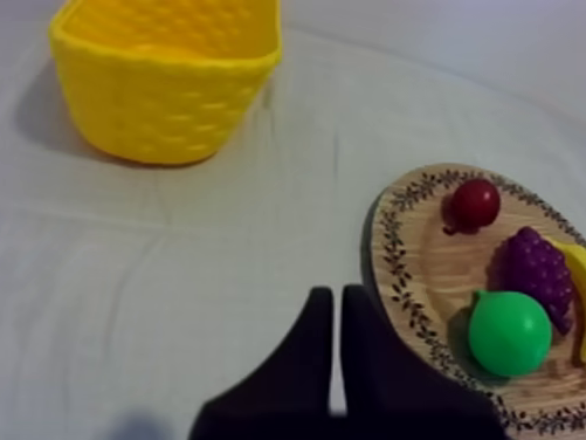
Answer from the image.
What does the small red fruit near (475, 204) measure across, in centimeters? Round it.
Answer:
roughly 5 centimeters
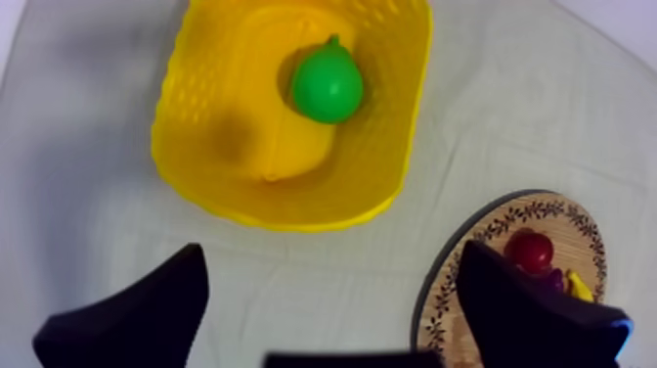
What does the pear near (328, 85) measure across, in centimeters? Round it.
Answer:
roughly 7 centimeters
